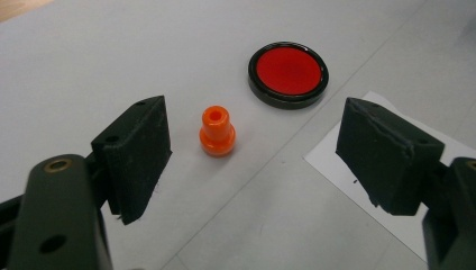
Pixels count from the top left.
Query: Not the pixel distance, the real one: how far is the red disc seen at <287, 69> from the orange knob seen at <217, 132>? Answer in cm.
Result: 9.4 cm
